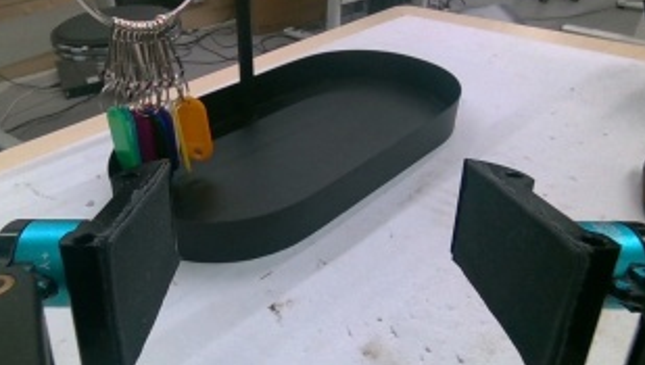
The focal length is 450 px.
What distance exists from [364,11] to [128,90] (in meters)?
2.240

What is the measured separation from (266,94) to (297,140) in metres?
0.070

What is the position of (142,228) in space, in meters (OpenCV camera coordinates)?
(-0.034, 0.009, 0.083)

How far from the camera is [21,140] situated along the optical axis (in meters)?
1.597

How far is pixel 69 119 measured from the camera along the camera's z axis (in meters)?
1.738

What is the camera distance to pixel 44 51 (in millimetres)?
1581

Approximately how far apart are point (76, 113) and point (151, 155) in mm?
1784

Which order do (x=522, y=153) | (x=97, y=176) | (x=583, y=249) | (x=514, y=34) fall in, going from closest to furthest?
(x=583, y=249) < (x=97, y=176) < (x=522, y=153) < (x=514, y=34)

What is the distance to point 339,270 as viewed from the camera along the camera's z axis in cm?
24.9

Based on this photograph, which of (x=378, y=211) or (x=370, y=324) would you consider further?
(x=378, y=211)

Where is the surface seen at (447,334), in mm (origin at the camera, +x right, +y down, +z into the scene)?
(58, 71, 217)

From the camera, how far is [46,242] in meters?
0.076

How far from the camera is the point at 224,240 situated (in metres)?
0.241

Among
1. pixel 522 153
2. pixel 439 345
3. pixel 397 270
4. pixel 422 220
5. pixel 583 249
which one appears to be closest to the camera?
pixel 583 249

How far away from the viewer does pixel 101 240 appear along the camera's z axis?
0.223ft

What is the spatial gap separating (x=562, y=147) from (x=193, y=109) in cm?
27.4

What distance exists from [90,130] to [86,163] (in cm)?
8.9

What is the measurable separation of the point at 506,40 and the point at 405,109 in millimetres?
237

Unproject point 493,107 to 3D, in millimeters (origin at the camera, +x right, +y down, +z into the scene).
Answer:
(149, -66, 415)

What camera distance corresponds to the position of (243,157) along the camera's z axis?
339 mm

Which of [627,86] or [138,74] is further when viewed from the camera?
[627,86]

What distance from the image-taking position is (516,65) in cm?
49.8

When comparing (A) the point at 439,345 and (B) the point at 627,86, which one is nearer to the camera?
(A) the point at 439,345
